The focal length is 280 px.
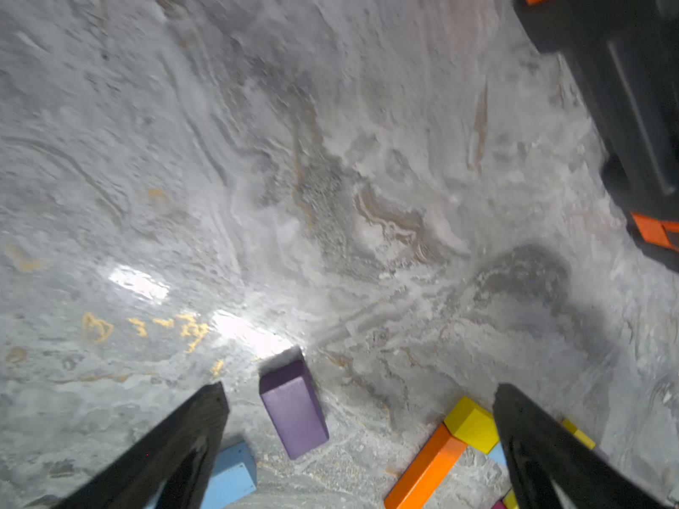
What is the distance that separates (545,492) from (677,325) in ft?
1.518

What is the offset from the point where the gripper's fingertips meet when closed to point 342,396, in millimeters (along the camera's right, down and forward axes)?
(-4, 53, 121)

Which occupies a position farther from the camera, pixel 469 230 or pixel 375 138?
pixel 469 230

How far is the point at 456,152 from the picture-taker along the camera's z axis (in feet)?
0.589

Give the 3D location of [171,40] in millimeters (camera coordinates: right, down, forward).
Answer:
(-74, -90, 129)

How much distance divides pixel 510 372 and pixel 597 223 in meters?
0.151

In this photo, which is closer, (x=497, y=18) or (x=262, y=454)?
(x=497, y=18)

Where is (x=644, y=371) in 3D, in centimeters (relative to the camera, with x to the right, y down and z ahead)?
(39.8, 14.3, 35.0)

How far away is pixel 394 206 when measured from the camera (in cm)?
18.0

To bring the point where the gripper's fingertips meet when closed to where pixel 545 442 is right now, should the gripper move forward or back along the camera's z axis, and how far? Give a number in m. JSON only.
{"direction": "back", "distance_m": 0.027}

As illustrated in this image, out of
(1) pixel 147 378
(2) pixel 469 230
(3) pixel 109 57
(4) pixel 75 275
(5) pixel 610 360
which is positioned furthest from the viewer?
(5) pixel 610 360

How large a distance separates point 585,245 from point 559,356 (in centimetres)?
11.4

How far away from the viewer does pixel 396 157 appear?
170 millimetres

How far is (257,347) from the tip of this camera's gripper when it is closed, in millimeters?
108

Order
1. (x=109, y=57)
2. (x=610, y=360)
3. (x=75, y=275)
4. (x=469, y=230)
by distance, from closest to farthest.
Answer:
1. (x=109, y=57)
2. (x=75, y=275)
3. (x=469, y=230)
4. (x=610, y=360)

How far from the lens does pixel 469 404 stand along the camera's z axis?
0.250 m

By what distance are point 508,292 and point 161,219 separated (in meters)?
0.251

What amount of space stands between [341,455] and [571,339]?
0.825 feet

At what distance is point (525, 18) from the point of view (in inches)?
6.08

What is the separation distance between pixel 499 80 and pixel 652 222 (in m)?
0.172

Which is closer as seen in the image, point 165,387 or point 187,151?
point 187,151

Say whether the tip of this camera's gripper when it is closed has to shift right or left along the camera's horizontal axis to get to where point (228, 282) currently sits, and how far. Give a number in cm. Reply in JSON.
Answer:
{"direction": "left", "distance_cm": 7.0}

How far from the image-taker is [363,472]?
9.95 inches

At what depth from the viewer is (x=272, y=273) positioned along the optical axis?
0.175 metres

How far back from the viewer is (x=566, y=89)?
18.7 centimetres

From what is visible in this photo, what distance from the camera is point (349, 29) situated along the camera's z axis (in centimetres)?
14.3

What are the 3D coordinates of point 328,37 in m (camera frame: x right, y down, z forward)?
(-0.005, -0.104, 0.142)
